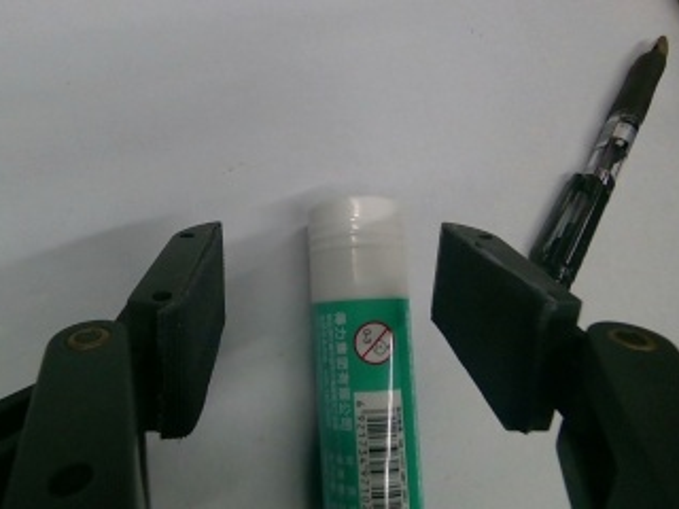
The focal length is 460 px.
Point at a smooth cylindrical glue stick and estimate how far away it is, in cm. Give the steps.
Location: (357, 249)
Edge pixels: (318, 357), (411, 351)
Size in the image = √((411 - 318)² + (357 - 351)²) = 93 px
Physical size ≈ 2.3 cm
Distance from the camera = focal length · physical size / size in the image = 460 · 2.3 / 93 = 11.4 cm
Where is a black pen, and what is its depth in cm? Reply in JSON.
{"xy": [563, 242], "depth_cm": 15.8}
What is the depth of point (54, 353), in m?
0.064
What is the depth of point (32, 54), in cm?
11.3
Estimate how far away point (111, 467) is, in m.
0.048
